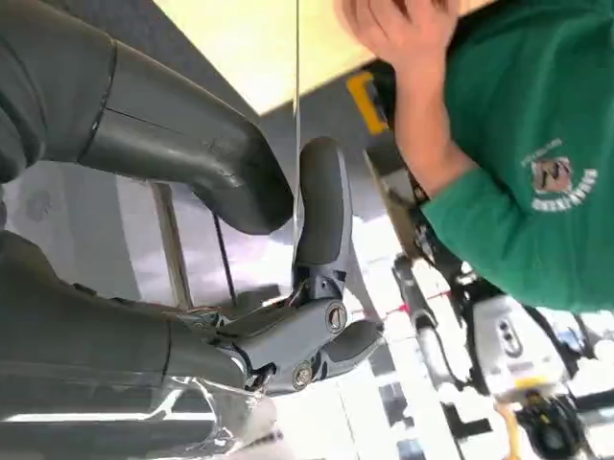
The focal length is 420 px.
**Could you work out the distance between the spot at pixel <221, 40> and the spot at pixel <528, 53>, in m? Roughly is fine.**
~0.5 meters

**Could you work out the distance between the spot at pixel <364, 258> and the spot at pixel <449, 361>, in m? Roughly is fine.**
~1.9 meters

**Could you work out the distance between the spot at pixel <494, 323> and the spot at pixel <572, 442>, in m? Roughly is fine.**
~0.4 meters

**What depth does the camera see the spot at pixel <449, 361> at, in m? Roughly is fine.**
~1.6 meters

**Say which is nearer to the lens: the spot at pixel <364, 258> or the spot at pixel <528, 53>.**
The spot at pixel <528, 53>

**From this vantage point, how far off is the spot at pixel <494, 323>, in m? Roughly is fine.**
~1.5 meters

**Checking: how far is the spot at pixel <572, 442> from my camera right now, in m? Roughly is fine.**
~1.4 meters

